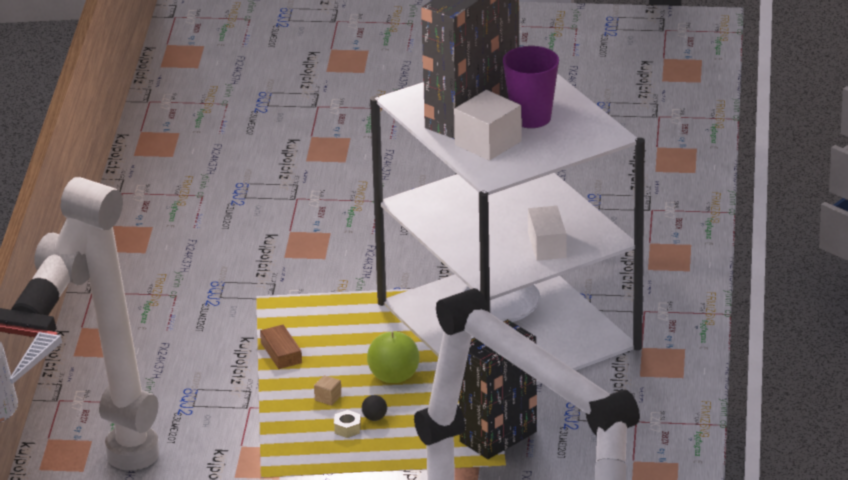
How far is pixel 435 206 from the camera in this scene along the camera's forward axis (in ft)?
18.577

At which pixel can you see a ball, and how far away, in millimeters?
[374, 407], 5496 millimeters

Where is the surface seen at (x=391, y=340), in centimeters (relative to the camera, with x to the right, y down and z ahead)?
(-5.0, 15.5, 556.9)

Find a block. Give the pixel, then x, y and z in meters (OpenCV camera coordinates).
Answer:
[281, 346], at (-0.222, 0.166, 5.649)

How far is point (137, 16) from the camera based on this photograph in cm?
641.9

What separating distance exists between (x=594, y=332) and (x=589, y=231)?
188 millimetres

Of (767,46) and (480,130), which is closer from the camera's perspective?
(480,130)

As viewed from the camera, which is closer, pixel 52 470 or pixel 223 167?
pixel 52 470

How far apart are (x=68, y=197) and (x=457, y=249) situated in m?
0.696

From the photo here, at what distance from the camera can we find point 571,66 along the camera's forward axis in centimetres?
639.2

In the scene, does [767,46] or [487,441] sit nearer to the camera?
[487,441]

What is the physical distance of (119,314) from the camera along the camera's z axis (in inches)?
207.62

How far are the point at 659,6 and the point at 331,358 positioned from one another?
48.34 inches

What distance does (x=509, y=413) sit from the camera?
5422mm

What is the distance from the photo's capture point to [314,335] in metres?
5.716

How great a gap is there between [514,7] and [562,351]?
1.831 ft

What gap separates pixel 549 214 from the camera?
5.553 metres

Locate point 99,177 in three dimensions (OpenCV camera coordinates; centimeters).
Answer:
(-54.7, -10.5, 609.8)

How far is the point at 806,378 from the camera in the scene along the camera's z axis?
718.7cm
